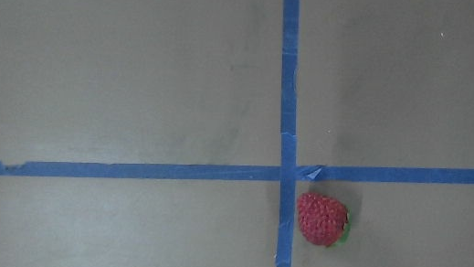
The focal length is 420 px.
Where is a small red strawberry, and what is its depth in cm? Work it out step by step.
Pixel: (323, 218)
Opposite edges: (299, 219), (348, 219)
Size in the image = 348 - 299 = 49 px
Real size ≈ 3.0 cm
Distance from the camera = focal length · real size / size in the image = 420 · 3.0 / 49 = 25.7 cm
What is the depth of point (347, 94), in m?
0.272
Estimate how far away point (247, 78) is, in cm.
27.1
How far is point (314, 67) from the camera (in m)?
0.269
